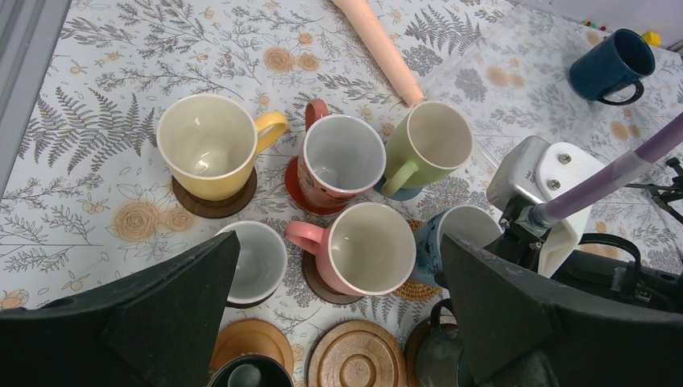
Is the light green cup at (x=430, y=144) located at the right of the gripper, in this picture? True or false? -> true
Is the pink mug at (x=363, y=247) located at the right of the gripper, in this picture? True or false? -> true
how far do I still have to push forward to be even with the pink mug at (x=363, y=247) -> 13.0 centimetres
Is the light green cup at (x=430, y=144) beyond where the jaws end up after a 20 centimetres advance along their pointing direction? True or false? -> true
